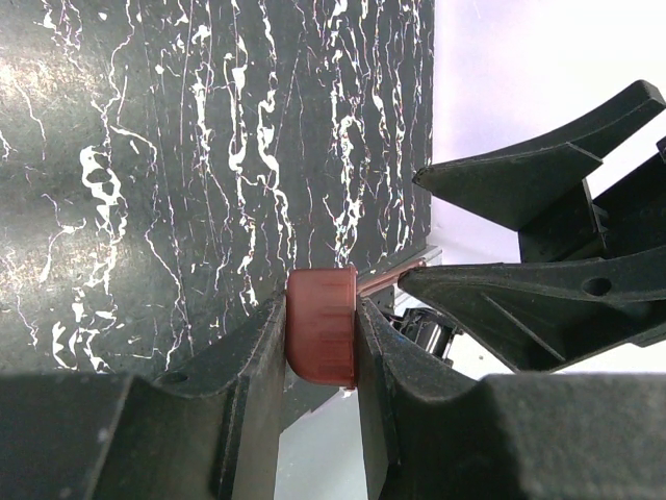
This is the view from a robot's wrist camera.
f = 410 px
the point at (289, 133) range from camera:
44.1 cm
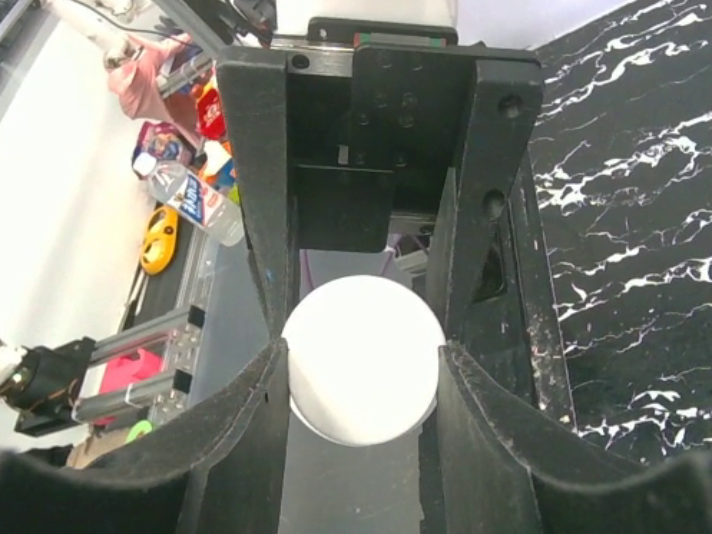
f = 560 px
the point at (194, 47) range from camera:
139.2 cm
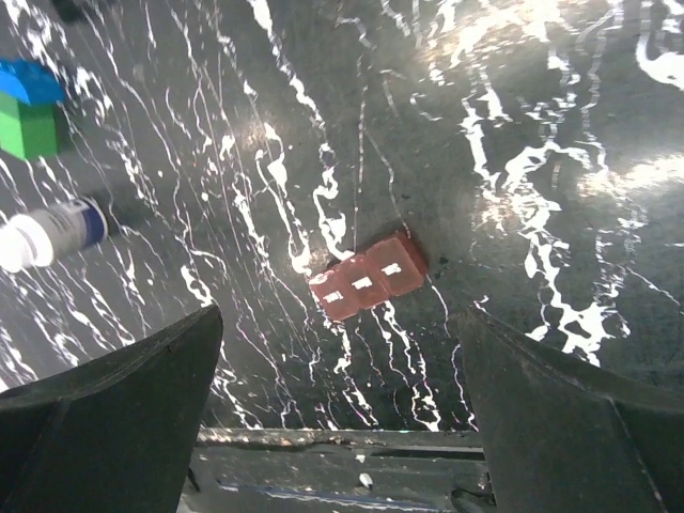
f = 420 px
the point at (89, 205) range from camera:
41.1 cm
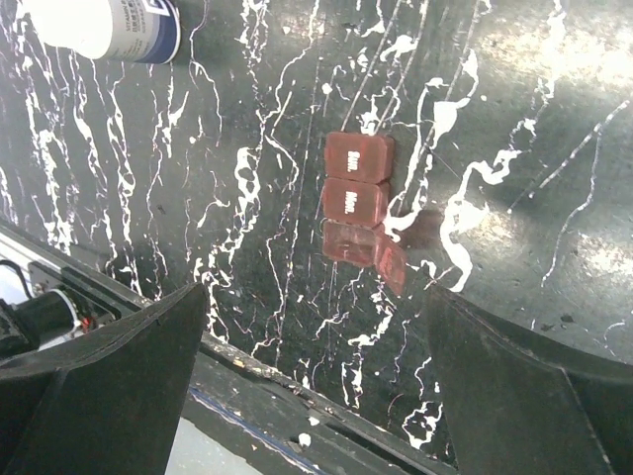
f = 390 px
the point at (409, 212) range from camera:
25.7 cm
